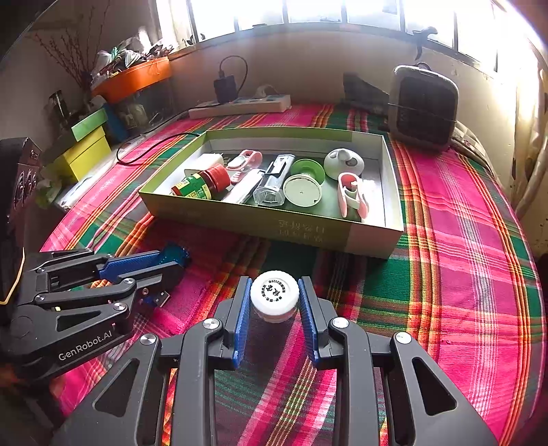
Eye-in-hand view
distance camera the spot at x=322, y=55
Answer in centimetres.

35.8 centimetres.

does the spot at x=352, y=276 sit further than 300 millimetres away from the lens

No.

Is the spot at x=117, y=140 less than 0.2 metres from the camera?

No.

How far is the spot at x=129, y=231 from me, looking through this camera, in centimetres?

20.3 centimetres.

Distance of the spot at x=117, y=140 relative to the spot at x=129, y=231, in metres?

0.517 metres.

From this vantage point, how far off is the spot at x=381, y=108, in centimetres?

35.8 centimetres.

